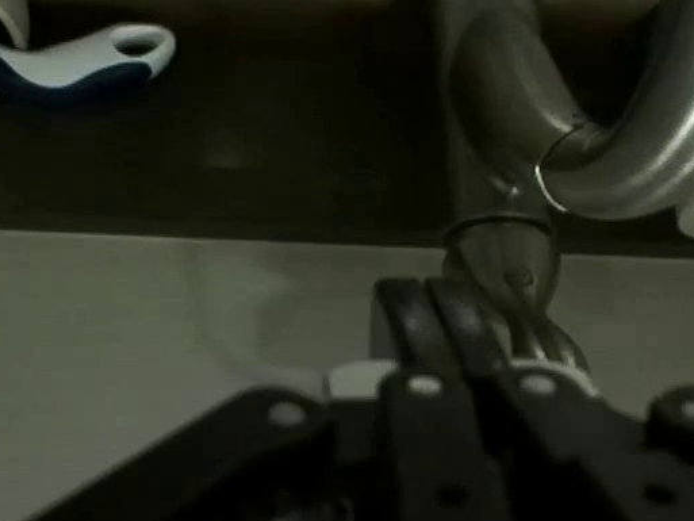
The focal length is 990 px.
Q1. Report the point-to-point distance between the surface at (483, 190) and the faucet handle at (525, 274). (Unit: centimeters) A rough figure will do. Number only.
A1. 4

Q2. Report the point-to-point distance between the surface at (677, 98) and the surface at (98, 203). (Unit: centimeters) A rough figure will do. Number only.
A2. 34

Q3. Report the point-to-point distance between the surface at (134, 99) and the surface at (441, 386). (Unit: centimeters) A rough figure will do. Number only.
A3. 44

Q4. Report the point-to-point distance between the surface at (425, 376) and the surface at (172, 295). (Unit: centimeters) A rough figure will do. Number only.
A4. 41

